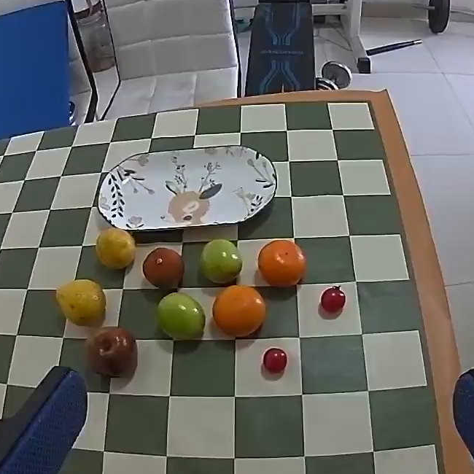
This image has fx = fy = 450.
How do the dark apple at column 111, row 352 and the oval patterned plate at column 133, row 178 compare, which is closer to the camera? It looks like the dark apple is nearer.
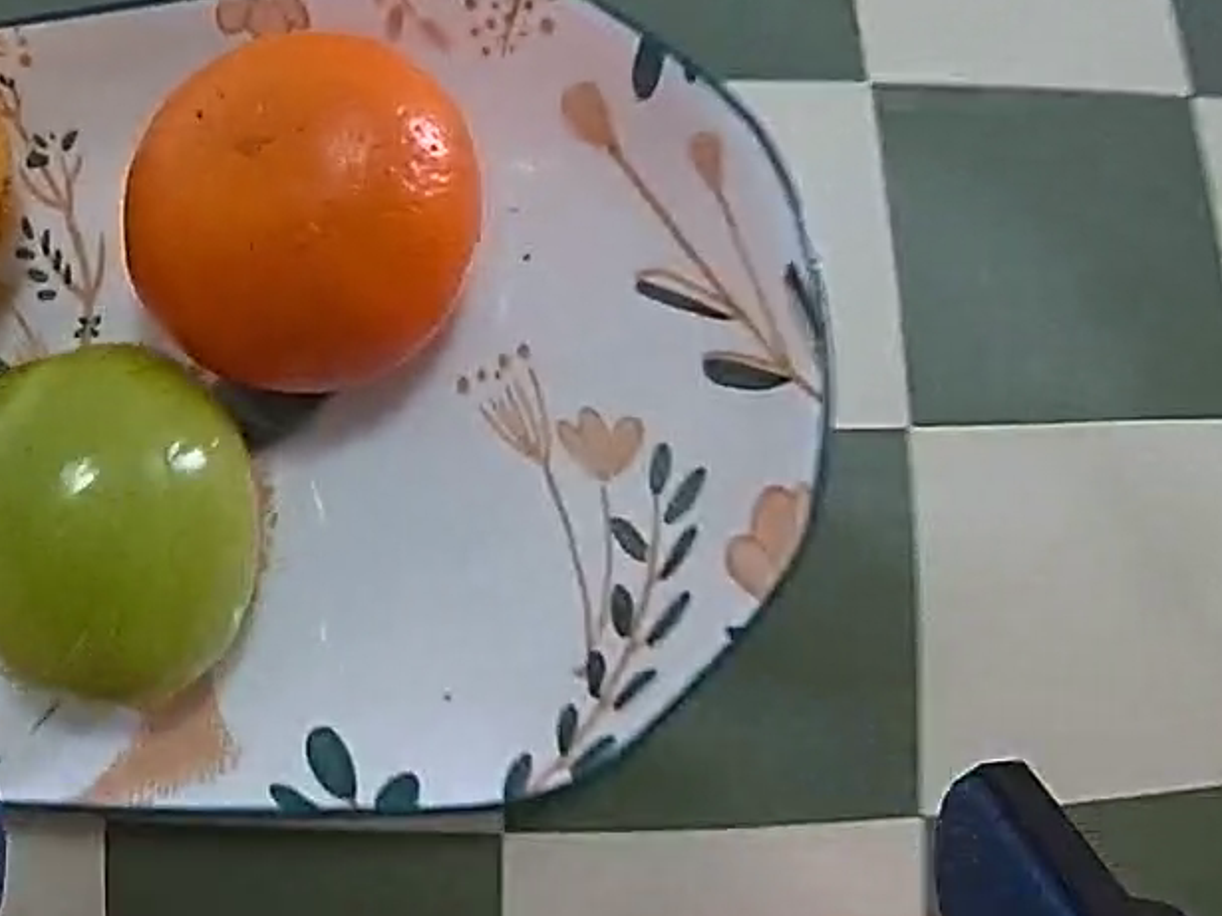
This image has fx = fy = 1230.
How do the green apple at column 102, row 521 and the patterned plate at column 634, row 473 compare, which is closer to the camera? It looks like the green apple is nearer.
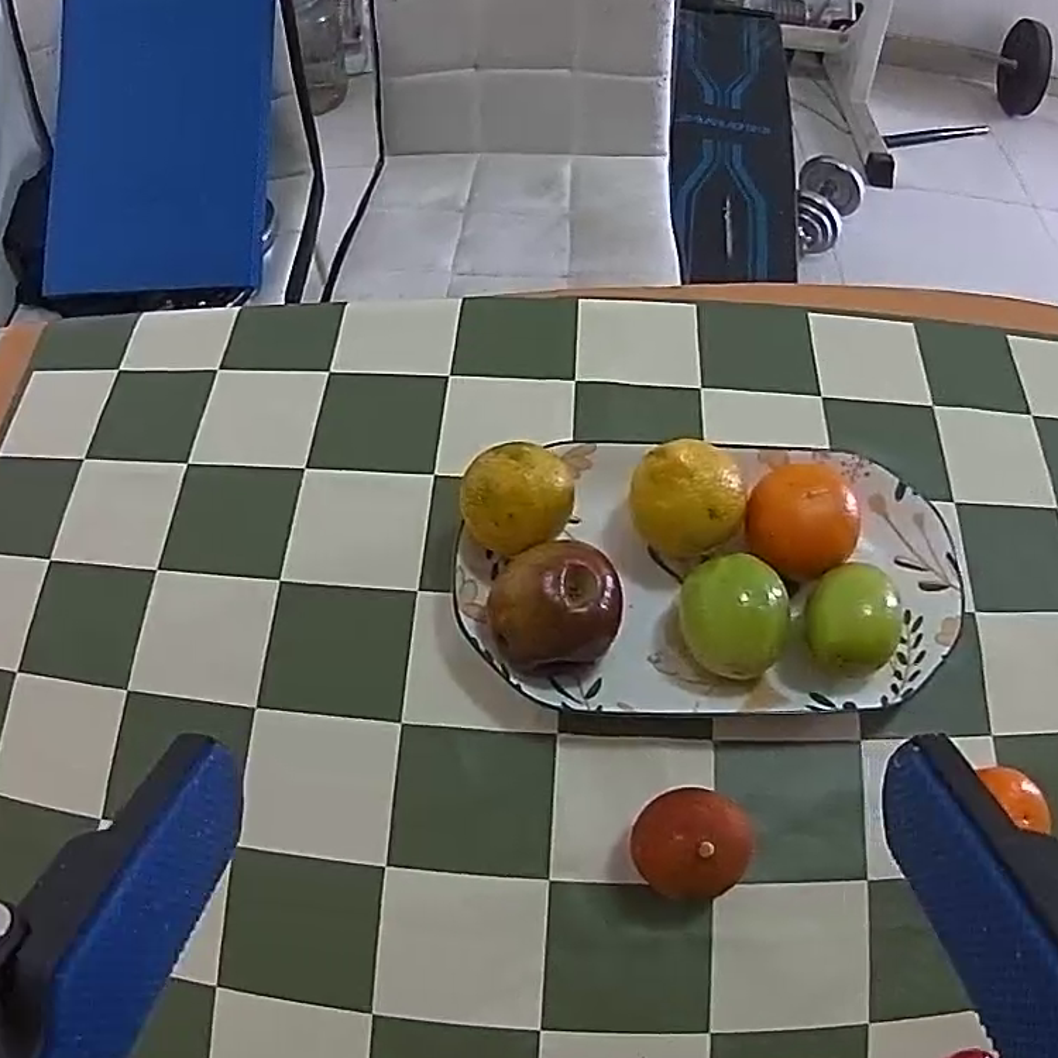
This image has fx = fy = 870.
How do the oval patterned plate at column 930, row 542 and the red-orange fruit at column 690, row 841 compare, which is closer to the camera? It looks like the red-orange fruit is nearer.
